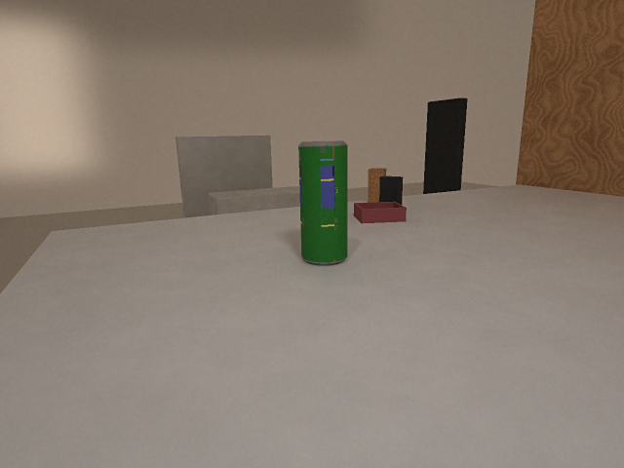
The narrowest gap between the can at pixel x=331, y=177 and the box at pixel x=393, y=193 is 26.3 cm.
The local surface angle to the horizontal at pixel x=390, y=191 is 90°.
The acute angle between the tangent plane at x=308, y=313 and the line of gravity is 90°.
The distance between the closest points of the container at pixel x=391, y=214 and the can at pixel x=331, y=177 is 17.0 cm.
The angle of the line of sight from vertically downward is 76°.
